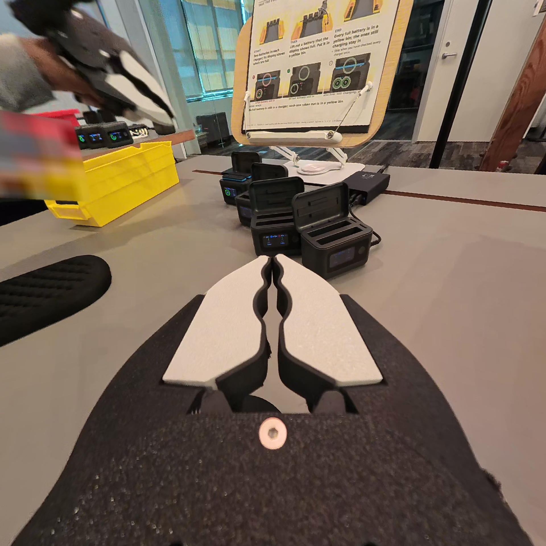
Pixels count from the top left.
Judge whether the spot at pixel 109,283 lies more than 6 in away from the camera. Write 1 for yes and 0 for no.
1
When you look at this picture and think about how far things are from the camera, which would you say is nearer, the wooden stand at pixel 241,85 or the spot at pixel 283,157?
The wooden stand at pixel 241,85.
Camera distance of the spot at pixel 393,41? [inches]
13.8 in.
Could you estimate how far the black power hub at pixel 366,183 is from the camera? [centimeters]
43.1 cm.
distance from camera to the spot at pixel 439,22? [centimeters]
252.0 cm.
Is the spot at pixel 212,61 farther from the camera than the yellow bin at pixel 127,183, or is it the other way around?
The spot at pixel 212,61.
